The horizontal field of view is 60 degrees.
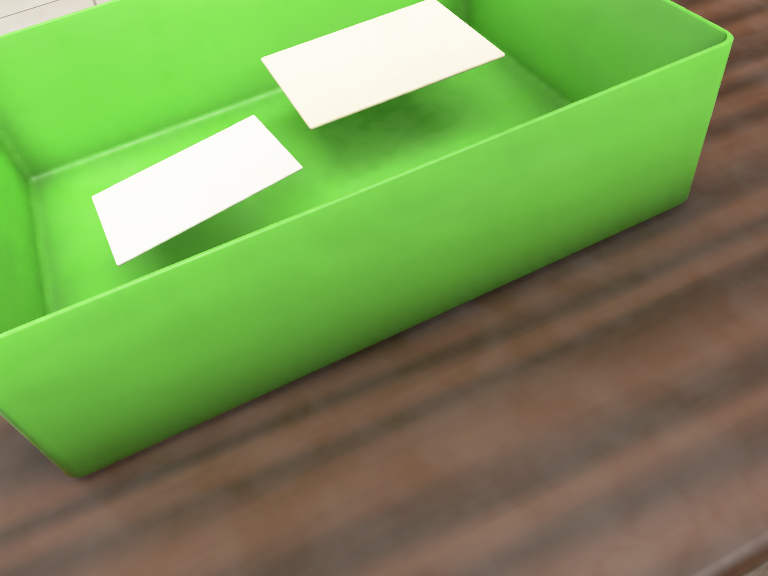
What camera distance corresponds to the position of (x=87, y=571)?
38.9 cm

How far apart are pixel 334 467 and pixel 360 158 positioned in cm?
30.4

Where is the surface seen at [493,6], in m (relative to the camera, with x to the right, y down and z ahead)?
(0.112, -0.288, 0.675)

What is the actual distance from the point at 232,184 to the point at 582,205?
24.6 centimetres

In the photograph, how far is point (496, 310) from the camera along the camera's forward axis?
47.8 centimetres

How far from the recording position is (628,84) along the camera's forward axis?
403mm

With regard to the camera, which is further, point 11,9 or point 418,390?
point 11,9

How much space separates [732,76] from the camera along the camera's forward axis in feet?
2.054

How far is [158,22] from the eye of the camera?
1.986ft

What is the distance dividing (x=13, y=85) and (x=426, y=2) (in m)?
0.385

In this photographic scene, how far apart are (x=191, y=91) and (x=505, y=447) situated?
473mm

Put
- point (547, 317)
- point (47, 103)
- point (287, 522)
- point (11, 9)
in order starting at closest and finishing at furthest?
1. point (287, 522)
2. point (547, 317)
3. point (47, 103)
4. point (11, 9)

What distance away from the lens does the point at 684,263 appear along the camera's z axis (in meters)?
0.485

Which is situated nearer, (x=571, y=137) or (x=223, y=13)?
(x=571, y=137)

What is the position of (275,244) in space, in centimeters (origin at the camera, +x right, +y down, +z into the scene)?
(-6.0, -2.4, 36.6)

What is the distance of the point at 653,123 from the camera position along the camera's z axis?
43.8cm

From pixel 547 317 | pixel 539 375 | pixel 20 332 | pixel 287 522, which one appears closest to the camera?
pixel 20 332

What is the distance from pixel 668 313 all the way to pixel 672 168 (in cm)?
10.8

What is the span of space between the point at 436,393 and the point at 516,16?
403 mm

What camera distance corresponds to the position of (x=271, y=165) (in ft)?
1.534

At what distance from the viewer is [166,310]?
36.3 cm

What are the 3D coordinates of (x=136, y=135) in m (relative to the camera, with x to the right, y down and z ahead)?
(-0.250, -0.154, 0.667)
